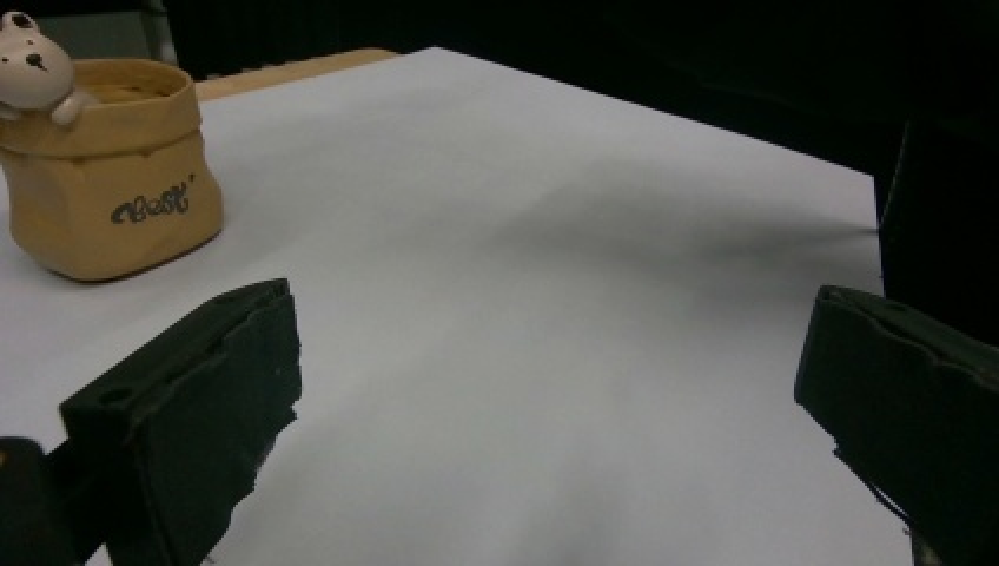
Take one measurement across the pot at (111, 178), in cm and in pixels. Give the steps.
Physical span ≈ 10.1 cm
Opposite edges: (79, 59), (131, 274)
Apparent span = √((131 - 79)² + (274 - 59)²) = 221 px
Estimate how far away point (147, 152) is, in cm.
21.5
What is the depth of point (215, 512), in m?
0.065
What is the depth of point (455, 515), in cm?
16.5
